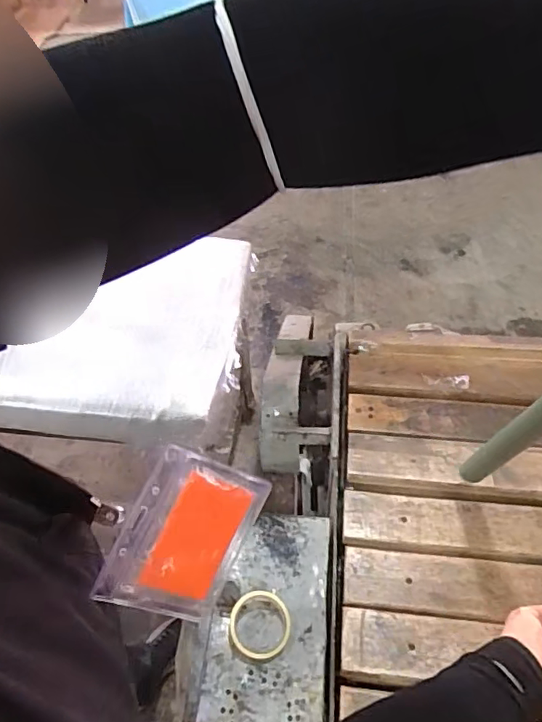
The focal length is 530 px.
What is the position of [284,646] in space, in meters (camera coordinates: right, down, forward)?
(0.021, 0.441, 0.817)

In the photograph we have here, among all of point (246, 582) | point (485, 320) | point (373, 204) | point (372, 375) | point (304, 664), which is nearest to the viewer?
point (304, 664)

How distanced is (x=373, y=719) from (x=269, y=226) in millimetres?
2325

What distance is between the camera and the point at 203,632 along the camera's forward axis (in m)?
0.831

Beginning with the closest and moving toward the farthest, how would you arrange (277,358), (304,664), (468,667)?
(468,667)
(304,664)
(277,358)

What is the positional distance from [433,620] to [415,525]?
0.483 feet

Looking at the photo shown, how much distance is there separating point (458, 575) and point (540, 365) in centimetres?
47.4

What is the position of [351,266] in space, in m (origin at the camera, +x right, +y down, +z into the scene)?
(0.329, -0.386, 2.176)

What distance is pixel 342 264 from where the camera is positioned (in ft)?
7.154

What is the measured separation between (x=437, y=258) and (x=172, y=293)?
1508 mm

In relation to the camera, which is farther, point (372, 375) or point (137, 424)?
point (372, 375)

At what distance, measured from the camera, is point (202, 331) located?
3.454 feet

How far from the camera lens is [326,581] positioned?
0.869 m

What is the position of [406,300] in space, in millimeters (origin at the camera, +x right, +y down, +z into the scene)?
(539, -241, 2108)

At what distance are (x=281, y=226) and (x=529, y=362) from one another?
1.661m

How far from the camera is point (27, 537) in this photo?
0.262 metres

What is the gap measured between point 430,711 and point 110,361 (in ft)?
2.557

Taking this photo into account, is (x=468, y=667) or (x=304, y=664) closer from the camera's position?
(x=468, y=667)

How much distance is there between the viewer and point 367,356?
1.142 metres

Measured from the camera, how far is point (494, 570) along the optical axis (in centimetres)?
82.4

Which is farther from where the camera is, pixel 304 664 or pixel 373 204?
pixel 373 204

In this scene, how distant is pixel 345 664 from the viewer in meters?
0.758

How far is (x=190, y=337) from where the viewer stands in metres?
1.041
